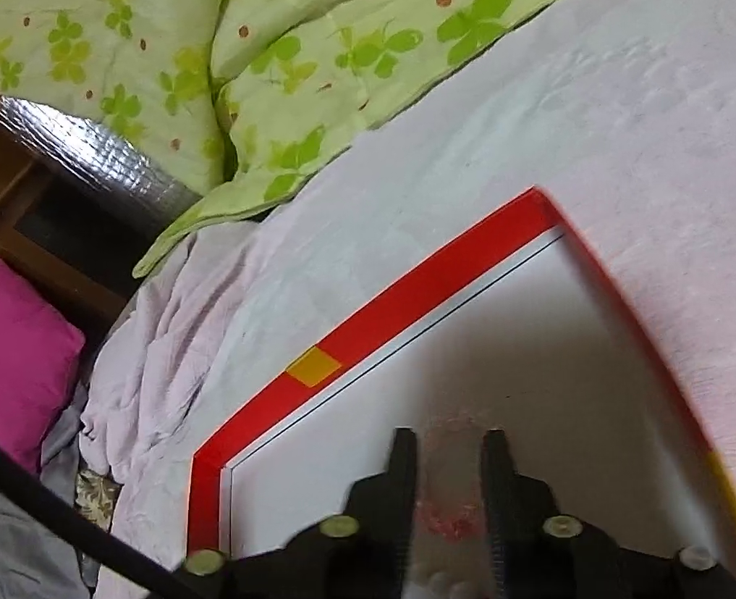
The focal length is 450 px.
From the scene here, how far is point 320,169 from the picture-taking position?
468 millimetres

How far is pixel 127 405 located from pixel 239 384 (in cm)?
25.2

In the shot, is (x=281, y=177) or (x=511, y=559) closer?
(x=511, y=559)

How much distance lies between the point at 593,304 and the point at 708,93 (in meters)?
0.13

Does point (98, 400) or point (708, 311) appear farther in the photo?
point (98, 400)

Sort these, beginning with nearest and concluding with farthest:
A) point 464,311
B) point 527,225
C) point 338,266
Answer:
point 527,225, point 464,311, point 338,266

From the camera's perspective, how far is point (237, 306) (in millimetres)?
458

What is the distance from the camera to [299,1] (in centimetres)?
49.9

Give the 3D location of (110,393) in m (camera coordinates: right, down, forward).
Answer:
(-0.374, 0.125, 0.550)

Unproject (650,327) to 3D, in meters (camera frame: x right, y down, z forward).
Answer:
(0.097, 0.009, 0.131)

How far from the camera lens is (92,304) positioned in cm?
80.1

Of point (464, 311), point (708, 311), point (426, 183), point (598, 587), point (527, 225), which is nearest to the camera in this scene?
point (598, 587)

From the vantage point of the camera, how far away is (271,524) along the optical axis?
21.9 centimetres

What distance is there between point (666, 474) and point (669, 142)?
14.8 cm

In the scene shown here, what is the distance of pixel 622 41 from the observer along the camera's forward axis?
21.9 cm

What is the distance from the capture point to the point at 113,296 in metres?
0.85

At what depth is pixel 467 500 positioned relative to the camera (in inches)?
5.60

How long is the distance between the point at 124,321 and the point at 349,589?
2.201 feet

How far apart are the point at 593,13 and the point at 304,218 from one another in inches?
12.45

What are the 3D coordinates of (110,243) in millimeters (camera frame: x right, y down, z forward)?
(-600, -135, 898)

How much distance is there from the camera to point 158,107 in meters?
0.64

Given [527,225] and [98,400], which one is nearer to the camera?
[527,225]

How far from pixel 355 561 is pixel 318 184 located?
41.0 centimetres
